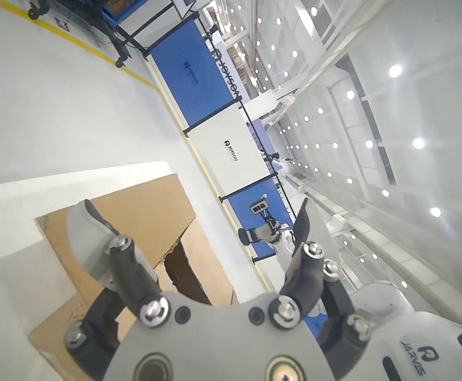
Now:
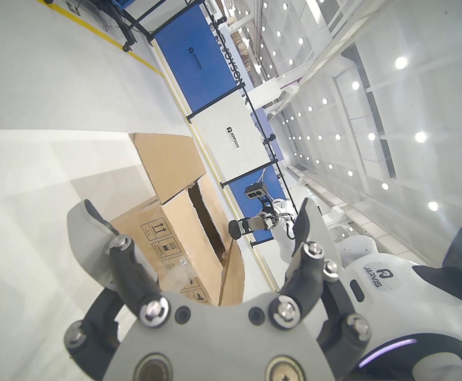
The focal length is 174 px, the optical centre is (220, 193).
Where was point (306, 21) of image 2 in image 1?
[300, 34]
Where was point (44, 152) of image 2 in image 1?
out of view
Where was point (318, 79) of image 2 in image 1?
[313, 89]
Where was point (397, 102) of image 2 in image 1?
[394, 110]
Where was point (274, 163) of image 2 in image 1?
[274, 176]
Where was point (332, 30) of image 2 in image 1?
[326, 42]
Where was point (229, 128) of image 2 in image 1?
[227, 141]
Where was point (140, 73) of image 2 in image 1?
[135, 89]
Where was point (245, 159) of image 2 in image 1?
[244, 172]
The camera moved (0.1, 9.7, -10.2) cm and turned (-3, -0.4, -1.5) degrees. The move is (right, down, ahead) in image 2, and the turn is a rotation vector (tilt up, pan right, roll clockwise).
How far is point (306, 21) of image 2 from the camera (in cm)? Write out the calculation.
Same point in image 1: (300, 34)
Lens distortion: too large to triangulate
Depth ≈ 429.9 cm
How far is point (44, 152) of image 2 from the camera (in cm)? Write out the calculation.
Same point in image 1: out of view, so can't triangulate
Depth ≈ 28.4 cm
